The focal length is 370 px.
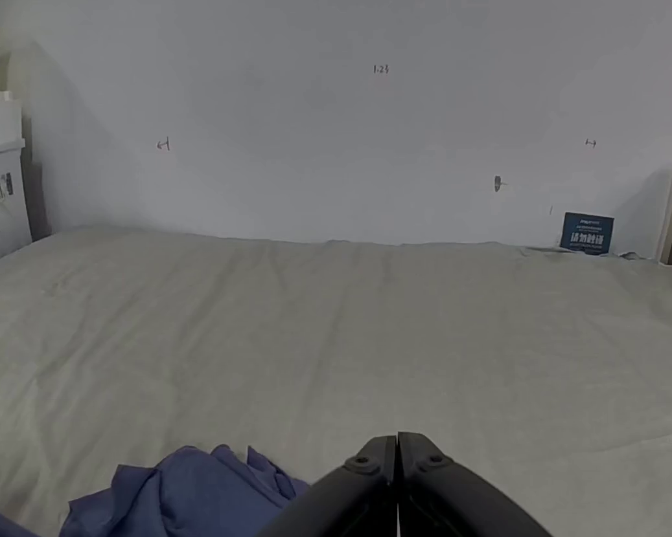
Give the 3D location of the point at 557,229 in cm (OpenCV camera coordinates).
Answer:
(63.6, -11.9, 93.1)

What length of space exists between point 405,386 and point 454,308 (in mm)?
225

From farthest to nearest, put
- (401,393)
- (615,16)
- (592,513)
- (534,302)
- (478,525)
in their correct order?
(615,16) → (534,302) → (401,393) → (592,513) → (478,525)

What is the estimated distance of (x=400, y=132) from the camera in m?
0.916

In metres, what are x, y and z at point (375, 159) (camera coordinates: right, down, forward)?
(0.099, -0.290, 0.950)

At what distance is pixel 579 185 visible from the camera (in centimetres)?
87.6

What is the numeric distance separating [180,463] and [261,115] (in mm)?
886

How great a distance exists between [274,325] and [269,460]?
0.256 m

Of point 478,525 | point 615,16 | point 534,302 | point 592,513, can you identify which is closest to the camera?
point 478,525

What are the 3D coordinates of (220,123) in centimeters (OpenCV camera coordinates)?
(-34.0, -40.5, 97.7)

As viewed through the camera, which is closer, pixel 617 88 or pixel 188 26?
pixel 617 88

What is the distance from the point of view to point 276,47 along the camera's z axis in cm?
88.2

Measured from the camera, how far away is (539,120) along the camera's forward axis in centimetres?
84.0

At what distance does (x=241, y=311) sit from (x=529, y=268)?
614 mm

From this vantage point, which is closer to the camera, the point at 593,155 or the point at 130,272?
the point at 130,272

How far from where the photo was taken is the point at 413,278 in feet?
2.338

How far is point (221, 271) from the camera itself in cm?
75.7

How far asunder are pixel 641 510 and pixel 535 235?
2.850 feet

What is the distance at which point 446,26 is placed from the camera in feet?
2.611

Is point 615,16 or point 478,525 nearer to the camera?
point 478,525

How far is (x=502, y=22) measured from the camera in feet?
2.508

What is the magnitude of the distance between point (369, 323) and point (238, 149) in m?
0.693

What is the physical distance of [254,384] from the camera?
1.374ft
